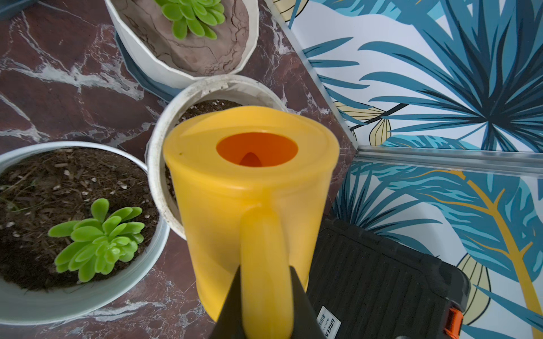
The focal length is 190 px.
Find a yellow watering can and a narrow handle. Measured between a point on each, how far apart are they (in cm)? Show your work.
Yellow watering can: pixel (255, 226), depth ≈ 6.9 cm
Narrow handle: pixel (266, 286), depth ≈ 5.7 cm
Difference in the image plane ≈ 1.4 cm
Depth difference = 6.9 - 5.7 = 1.2 cm
Distance = √(difference in the image plane² + depth difference²) = √(1.4² + 1.2²) = 1.8 cm
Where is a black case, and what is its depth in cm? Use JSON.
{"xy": [391, 291], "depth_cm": 32.1}
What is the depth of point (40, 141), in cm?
21.0
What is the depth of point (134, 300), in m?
0.282
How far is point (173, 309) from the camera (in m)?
0.317
